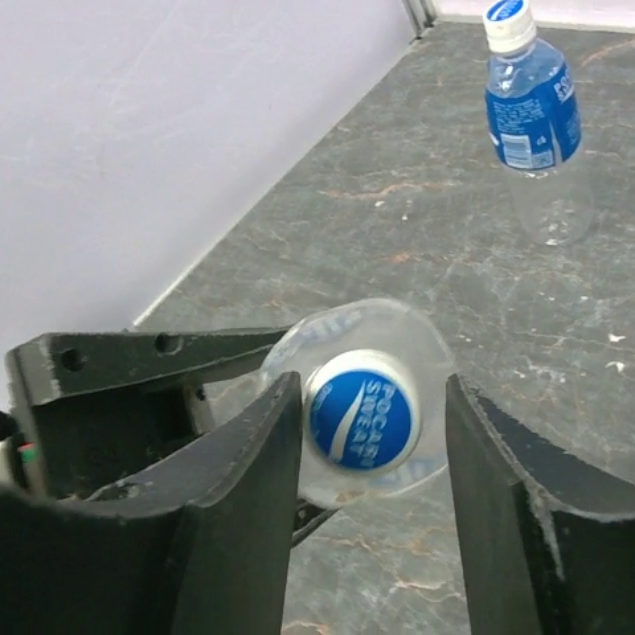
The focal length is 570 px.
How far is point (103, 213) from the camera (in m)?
0.71
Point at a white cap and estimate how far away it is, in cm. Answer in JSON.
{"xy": [502, 29], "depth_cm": 36.4}
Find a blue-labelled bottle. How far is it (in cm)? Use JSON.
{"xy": [529, 91], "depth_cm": 38.4}
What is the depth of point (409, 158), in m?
0.67
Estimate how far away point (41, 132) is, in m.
0.63
